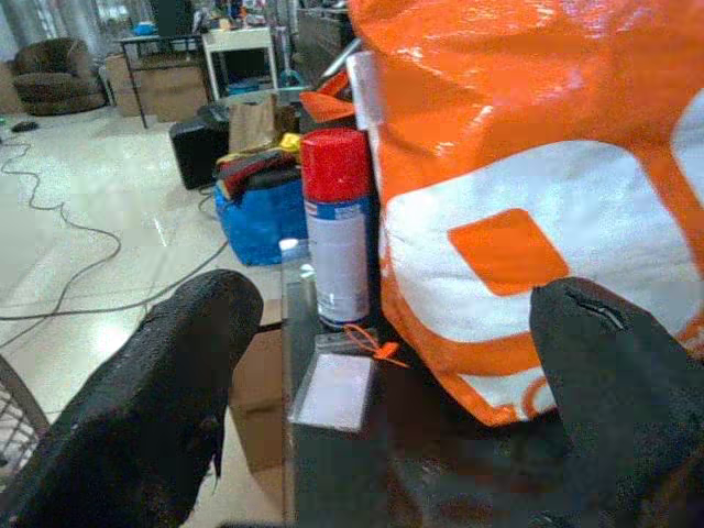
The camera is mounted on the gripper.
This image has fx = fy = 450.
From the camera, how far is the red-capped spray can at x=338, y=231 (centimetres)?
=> 39.5 centimetres
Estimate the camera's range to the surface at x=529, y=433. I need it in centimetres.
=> 33.6 centimetres
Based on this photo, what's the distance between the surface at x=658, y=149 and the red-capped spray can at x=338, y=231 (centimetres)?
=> 23.8 centimetres
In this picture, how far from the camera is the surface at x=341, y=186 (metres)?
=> 0.374 metres
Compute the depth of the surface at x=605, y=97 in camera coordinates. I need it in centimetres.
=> 23.0 centimetres
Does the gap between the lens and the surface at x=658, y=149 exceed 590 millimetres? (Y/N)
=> N
